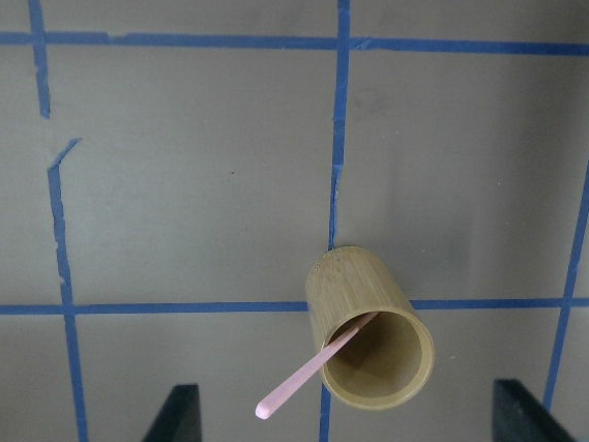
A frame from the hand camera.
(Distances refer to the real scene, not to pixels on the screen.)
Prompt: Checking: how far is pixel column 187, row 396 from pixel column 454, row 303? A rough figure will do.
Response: Around 38 centimeters.

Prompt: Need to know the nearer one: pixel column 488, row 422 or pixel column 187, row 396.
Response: That's pixel column 187, row 396.

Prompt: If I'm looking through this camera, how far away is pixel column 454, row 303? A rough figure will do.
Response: Its depth is about 47 centimeters.

